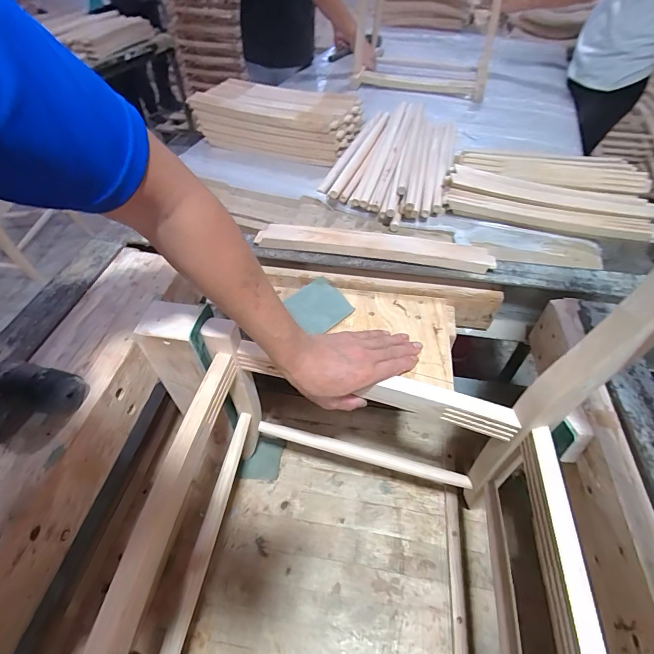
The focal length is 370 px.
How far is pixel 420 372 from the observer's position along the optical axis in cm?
51.5

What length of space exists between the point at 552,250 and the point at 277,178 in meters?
0.634

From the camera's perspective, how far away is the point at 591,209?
27.50 inches

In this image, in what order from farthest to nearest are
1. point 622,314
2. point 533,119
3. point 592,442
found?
point 533,119, point 592,442, point 622,314

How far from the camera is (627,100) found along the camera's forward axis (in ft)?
3.873

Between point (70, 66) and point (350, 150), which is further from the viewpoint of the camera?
point (350, 150)

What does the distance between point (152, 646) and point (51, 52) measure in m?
0.826

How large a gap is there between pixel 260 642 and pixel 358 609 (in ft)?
0.566

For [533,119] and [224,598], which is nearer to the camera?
[224,598]

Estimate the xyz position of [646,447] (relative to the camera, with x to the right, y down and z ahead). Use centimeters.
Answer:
(34.6, 12.9, 39.5)

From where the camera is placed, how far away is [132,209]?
1.025 feet

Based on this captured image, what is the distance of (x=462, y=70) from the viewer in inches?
49.18

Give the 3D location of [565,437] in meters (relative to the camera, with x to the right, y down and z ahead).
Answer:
(0.296, 0.136, 0.455)

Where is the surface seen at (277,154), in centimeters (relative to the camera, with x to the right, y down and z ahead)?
(-12.5, -44.3, 94.9)

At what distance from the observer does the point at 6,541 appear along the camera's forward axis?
359 millimetres

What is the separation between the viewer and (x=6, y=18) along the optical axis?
7.93 inches

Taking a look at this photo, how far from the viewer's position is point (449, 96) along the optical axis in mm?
1201

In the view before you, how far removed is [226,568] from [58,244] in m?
2.016

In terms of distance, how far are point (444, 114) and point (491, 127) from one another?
0.553 feet

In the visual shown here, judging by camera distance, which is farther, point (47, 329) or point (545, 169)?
point (545, 169)

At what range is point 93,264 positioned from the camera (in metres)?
0.610

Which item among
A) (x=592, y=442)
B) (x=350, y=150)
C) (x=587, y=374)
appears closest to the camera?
(x=587, y=374)

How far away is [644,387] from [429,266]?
316mm
